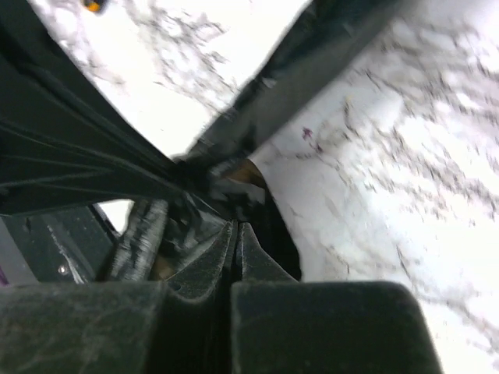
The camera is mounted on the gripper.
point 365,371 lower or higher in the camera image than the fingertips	lower
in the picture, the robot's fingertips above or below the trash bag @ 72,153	below
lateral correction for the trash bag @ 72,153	2.4in left
